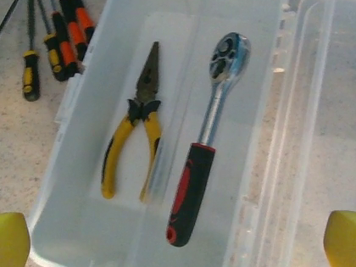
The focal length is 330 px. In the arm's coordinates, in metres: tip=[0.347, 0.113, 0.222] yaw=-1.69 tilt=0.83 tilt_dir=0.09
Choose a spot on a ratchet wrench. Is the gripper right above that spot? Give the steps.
Ratchet wrench: pixel (203, 145)
Spot straight below the gripper: (229, 228)
Offset right in the image ≈ -0.006 m
Offset up in the image ≈ 0.053 m
Image right, in the arm's axes = (cos(yaw), sin(yaw)) = (cos(-1.69), sin(-1.69)) = (-0.119, -0.993)
Image up, in the arm's axes = (-sin(yaw), cos(yaw)) = (0.993, -0.119)
Move = offset right * image right + offset up * image up = -0.006 * (-0.119, -0.993) + 0.053 * (0.993, -0.119) = (0.053, 0.000) m
Target = tip + move = (0.347, 0.113) + (0.053, 0.000) = (0.400, 0.113) m
Distance to move = sqrt(0.053^2 + 0.000^2) = 0.053 m
Lined up (within 0.02 m)? 0.053 >= 0.02, so no
